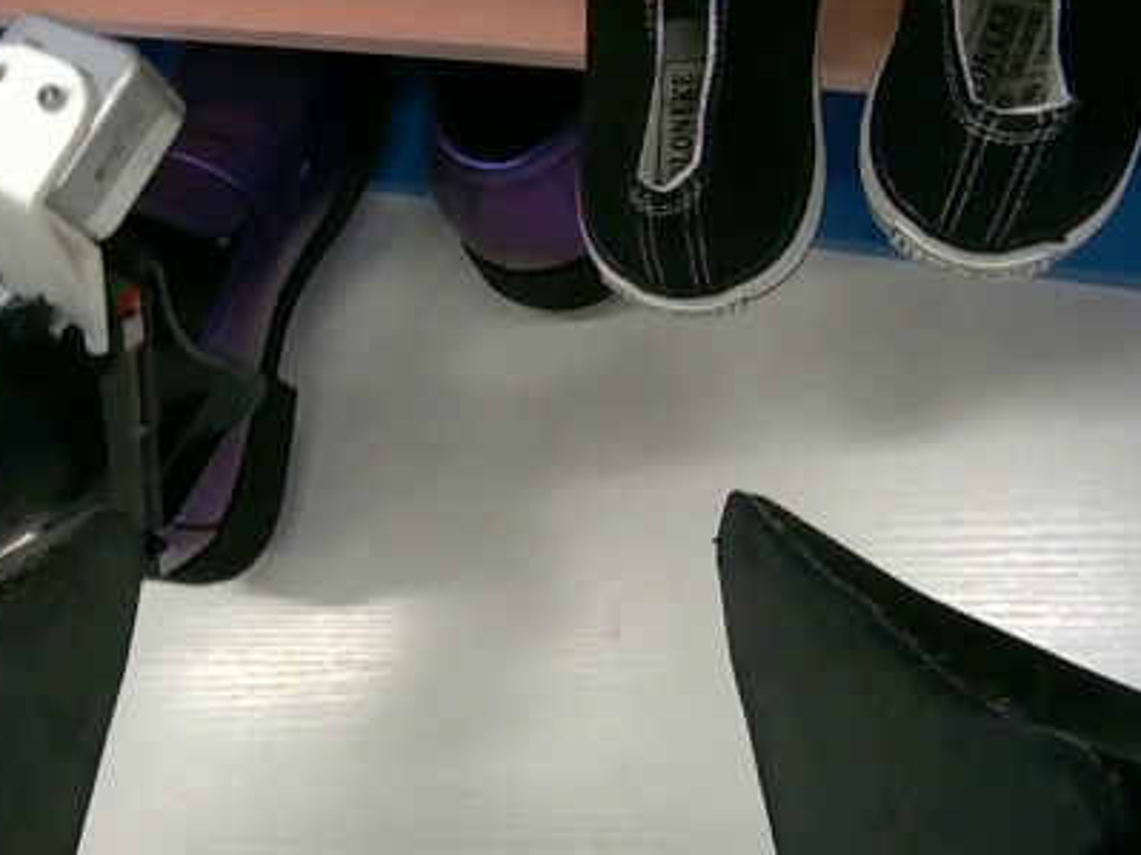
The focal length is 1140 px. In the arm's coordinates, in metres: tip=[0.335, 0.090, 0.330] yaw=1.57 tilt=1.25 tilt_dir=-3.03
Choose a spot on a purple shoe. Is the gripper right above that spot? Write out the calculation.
Purple shoe: at (507, 124)
Going straight down, the gripper lands at: (715, 704)
Error right in the image ~ -0.038 m
Error up in the image ~ 0.181 m
Image right, in the arm's axes = (cos(yaw), sin(yaw)) = (cos(1.57), sin(1.57)) = (0.001, 1.000)
Image up, in the arm's axes = (-sin(yaw), cos(yaw)) = (-1.000, 0.001)
Move = error right * image right + error up * image up = -0.038 * (0.001, 1.000) + 0.181 * (-1.000, 0.001) = (-0.181, -0.038) m
Target = tip + move = (0.335, 0.090) + (-0.181, -0.038) = (0.154, 0.052) m
Distance to move = sqrt((-0.181)**2 + (-0.038)**2) = 0.185 m
Lined up (within 0.02 m)? 0.185 >= 0.02, so no
